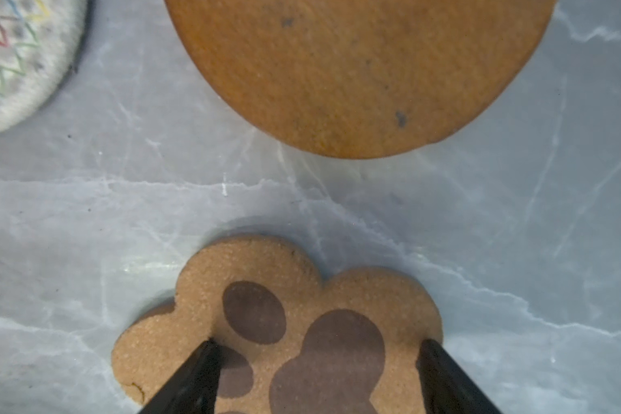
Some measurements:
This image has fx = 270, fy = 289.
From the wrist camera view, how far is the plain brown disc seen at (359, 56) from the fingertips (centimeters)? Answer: Approximately 9.0 cm.
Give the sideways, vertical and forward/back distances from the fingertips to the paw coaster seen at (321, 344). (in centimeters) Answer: Right: 0.0 cm, then up: 0.1 cm, then forward: 0.3 cm.
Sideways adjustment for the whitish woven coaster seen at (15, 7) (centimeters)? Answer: Left: 9.1 cm.
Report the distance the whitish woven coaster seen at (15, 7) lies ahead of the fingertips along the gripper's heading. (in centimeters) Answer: Approximately 3.6 cm.
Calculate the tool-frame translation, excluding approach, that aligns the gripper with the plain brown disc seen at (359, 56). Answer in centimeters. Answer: Right: 1.1 cm, then up: 8.6 cm.
